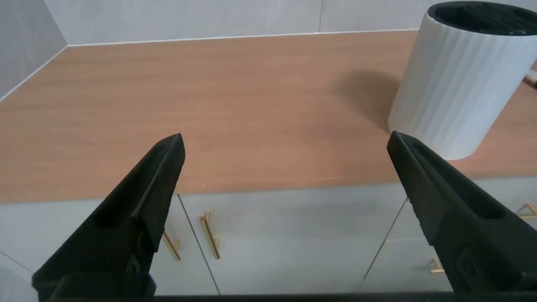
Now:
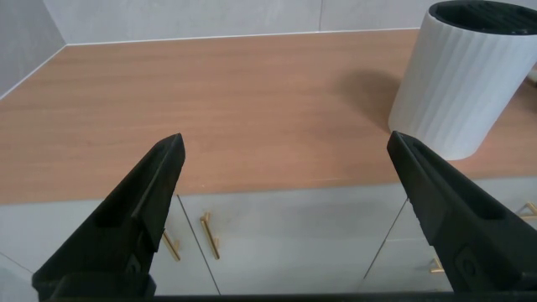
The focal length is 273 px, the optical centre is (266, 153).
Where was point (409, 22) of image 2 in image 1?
[408, 23]
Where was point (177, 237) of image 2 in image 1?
[177, 237]
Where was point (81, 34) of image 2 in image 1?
[82, 35]
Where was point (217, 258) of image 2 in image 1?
[217, 258]
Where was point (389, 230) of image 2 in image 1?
[389, 230]
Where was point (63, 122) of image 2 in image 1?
[64, 122]
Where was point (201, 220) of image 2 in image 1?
[202, 219]
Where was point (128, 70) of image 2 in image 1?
[129, 71]
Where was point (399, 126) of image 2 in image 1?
[399, 126]
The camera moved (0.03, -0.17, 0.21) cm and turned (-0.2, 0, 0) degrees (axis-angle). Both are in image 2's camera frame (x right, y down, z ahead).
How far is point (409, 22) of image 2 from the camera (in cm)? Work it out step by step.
Same point in image 1: (408, 23)
Lens distortion: small
With the camera's turn undone = (408, 23) rotated by (0.2, 0, 0) degrees = (408, 22)
Parallax in x = 408 − 409 = -1 px, too small to triangulate
Depth by eye ≈ 82.8 cm
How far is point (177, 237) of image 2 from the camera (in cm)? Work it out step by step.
Same point in image 1: (177, 237)
Lens distortion: small
With the camera's turn undone = (177, 237) rotated by (0.2, 0, 0) degrees = (177, 236)
Parallax in y = 236 − 237 = -1 px, too small to triangulate
Depth by eye ≈ 50.4 cm
